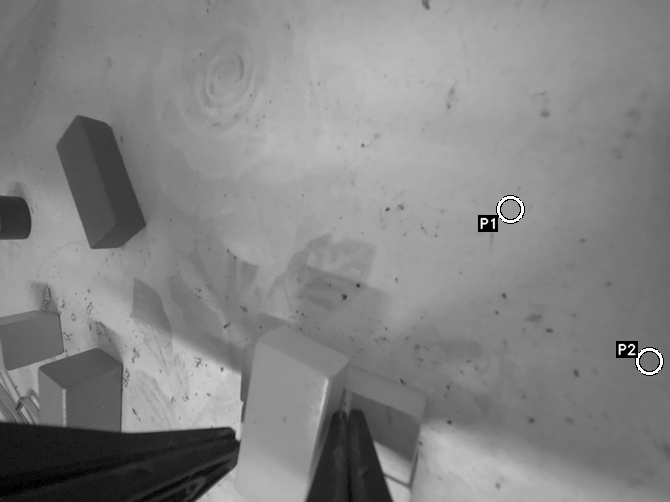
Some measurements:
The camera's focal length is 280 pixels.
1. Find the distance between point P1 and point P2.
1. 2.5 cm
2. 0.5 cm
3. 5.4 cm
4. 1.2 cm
3. 5.4 cm
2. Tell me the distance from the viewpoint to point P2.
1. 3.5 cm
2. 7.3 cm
2. 7.3 cm
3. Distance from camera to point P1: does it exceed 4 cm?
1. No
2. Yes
2. Yes
